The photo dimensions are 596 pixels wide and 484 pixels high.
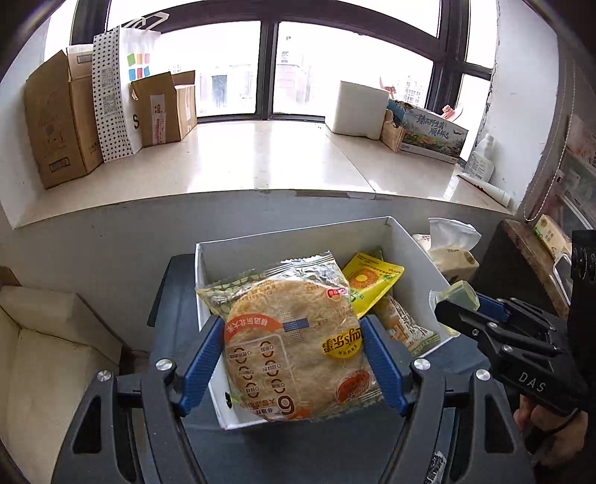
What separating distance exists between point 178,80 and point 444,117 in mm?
935

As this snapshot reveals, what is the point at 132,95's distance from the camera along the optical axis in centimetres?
37.4

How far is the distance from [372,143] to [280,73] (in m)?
0.419

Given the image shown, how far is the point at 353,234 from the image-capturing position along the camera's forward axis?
1.081 feet

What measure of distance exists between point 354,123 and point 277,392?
72.2cm

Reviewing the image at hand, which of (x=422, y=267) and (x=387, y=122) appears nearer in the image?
(x=422, y=267)

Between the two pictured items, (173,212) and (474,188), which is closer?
(173,212)

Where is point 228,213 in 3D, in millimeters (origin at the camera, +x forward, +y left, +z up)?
(355, 106, 73)

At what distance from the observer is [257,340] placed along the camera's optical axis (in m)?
0.107

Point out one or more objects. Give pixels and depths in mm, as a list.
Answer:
- round flatbread pack (294, 346): 106 mm

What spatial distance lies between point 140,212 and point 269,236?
0.238 meters

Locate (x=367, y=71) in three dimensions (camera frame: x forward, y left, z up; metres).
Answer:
(0.625, -0.282, 0.715)

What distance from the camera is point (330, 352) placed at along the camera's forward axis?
10.5 cm

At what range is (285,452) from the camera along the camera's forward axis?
19.6cm

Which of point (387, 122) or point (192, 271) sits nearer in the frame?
point (192, 271)

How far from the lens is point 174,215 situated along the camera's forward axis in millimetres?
339

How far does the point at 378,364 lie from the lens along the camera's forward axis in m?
0.088

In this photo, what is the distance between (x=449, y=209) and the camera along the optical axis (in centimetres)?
40.8
